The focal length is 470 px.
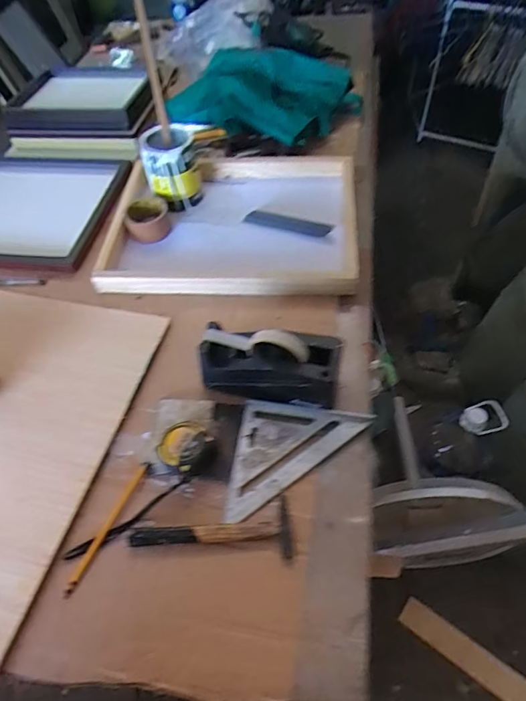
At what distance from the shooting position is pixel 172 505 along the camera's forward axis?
0.621 metres

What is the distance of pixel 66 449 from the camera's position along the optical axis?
669mm

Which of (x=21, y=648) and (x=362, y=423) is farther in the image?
(x=362, y=423)

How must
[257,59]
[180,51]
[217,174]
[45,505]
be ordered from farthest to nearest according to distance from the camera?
[180,51] → [257,59] → [217,174] → [45,505]

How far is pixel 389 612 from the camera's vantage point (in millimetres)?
1184

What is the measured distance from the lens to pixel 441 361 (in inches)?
64.50

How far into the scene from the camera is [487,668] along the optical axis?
1.105 meters

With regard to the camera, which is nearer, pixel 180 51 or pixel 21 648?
pixel 21 648

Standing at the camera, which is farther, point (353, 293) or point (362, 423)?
point (353, 293)

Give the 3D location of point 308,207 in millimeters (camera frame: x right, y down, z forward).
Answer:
(103, -320, 1042)

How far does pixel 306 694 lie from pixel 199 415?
0.360 m

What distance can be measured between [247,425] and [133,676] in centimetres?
32.0

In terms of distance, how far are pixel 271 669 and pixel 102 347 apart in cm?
53.4

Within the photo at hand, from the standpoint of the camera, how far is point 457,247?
1603 millimetres

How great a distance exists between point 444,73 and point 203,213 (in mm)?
1888

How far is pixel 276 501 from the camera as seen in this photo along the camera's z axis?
2.021 ft

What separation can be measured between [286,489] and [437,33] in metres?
2.301

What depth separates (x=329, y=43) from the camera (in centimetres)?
152.1

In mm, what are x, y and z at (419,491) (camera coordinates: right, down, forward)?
(318, 287, 946)

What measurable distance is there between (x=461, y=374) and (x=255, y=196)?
866mm

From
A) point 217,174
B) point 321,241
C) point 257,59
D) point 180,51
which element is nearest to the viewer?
point 321,241

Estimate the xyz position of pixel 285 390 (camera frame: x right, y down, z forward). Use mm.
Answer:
(32, 57, 662)

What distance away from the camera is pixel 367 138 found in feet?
3.766
